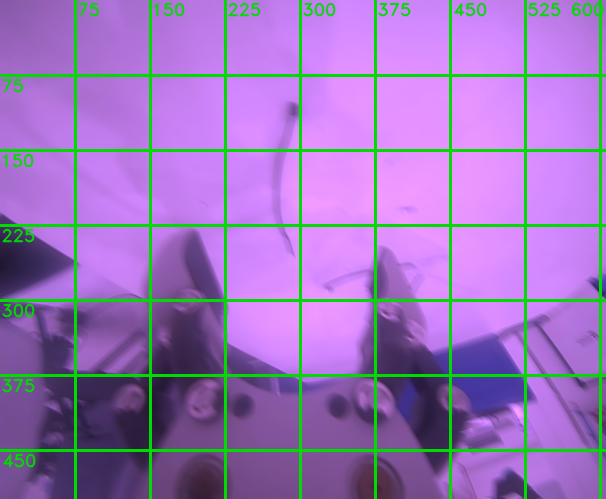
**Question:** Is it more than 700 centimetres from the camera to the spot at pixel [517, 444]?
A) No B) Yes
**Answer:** A)

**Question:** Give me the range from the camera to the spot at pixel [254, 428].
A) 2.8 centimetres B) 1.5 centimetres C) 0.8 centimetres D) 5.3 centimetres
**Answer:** D)

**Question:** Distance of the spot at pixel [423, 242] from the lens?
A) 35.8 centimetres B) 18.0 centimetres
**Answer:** B)

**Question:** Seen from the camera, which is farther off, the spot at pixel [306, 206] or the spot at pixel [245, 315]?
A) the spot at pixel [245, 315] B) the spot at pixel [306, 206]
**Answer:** A)

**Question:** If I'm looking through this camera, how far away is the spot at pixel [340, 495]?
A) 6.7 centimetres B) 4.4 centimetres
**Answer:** B)

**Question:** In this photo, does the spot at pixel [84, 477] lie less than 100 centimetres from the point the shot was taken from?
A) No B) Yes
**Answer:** A)

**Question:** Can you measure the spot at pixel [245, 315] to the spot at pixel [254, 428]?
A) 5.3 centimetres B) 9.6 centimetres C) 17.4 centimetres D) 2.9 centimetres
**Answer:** C)

